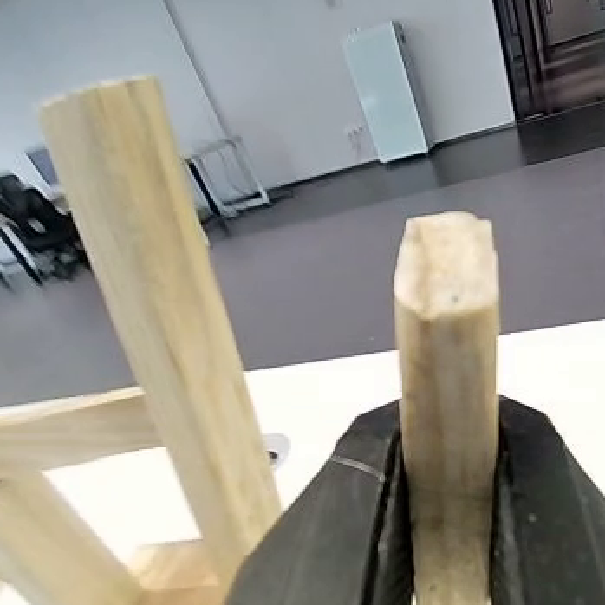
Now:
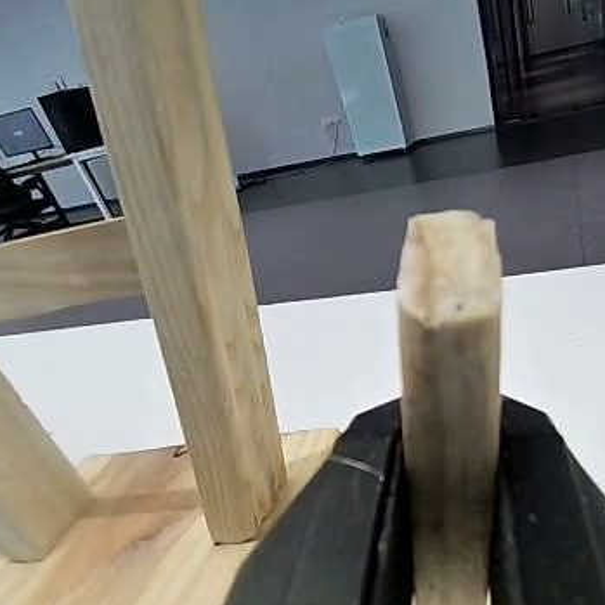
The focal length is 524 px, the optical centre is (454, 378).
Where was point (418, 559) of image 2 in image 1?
on the gripper
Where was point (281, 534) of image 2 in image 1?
on the gripper
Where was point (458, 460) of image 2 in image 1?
on the gripper
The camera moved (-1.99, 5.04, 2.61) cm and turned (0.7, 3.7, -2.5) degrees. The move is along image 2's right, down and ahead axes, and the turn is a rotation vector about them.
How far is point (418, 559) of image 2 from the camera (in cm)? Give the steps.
Same point in image 1: it moves with the camera, so can't triangulate
Estimated depth ≈ 7.9 cm
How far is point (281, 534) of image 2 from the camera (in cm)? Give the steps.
Same point in image 1: it moves with the camera, so can't triangulate
Estimated depth ≈ 6.2 cm
